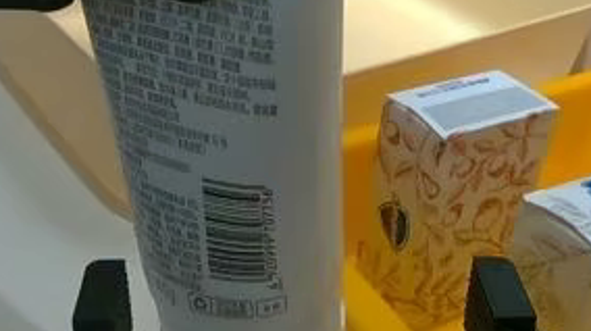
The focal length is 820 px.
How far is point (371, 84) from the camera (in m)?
0.39
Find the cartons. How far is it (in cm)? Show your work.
Pixel: (467, 188)
Edge pixels: (430, 330), (475, 75)
Span in the image = √((475 − 430)² + (330 − 75)²) = 259 px
True span ≈ 10.7 cm
Distance = focal length × true span ÷ span in the image = 820 × 10.7 ÷ 259 = 33.9 cm
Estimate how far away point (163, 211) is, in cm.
17.3
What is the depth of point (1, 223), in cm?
38.0
